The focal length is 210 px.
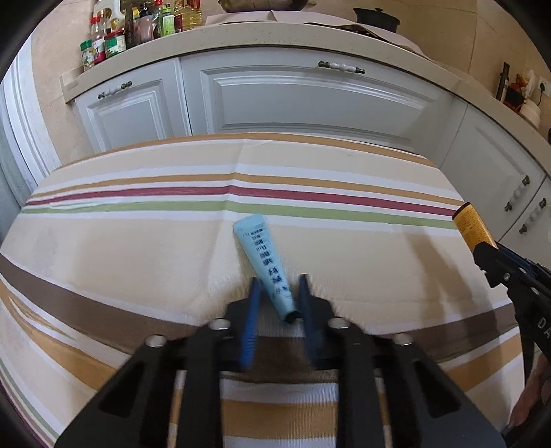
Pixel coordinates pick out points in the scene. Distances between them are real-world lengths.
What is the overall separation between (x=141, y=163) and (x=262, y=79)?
37.4 cm

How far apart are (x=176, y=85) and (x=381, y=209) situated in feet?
1.74

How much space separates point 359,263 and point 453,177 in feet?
2.16

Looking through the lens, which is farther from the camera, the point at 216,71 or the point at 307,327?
the point at 216,71

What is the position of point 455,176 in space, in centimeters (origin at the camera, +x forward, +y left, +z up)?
(48.8, -57.5, 17.6)

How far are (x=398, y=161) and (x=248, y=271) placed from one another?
242mm

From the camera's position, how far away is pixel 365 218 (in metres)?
0.17

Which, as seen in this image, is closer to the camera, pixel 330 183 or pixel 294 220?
pixel 294 220

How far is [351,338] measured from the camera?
6.8cm

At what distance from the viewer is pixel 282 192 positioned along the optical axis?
7.27 inches

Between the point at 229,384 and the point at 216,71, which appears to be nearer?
the point at 229,384

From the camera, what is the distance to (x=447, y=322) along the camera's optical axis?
0.355ft

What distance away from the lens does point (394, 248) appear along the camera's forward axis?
150mm

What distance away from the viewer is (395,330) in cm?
10.9

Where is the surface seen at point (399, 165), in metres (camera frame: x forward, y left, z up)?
(0.234, -0.159, 0.086)

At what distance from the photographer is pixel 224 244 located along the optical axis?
0.15 m

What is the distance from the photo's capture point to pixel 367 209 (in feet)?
0.58
